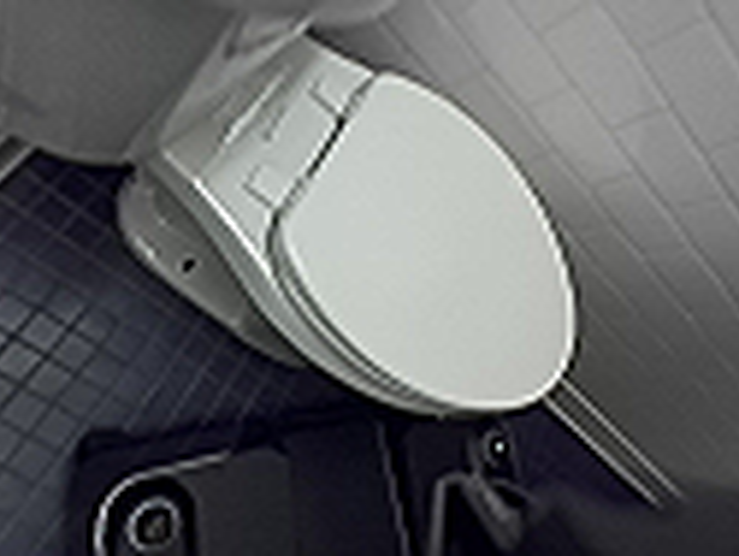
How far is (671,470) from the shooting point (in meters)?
1.416

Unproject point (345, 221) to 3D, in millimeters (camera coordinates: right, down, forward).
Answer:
(-26, -62, 591)

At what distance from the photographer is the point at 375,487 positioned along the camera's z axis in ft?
2.724

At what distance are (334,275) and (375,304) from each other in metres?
0.057

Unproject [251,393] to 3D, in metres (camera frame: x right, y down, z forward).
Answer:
(-0.212, 0.207, 0.946)

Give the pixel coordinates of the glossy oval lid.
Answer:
(434,251)

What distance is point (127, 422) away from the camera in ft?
2.732

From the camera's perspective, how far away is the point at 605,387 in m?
1.221

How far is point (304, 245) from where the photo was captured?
555 millimetres

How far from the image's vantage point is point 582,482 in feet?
4.604

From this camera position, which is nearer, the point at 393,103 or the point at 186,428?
the point at 393,103

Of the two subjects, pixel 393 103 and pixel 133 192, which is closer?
pixel 393 103

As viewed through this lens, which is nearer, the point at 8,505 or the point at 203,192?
the point at 203,192

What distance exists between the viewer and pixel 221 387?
918 mm

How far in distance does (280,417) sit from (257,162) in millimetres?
562

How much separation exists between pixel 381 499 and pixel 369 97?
59.8 cm

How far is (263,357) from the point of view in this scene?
3.172ft

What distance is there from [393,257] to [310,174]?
132 mm
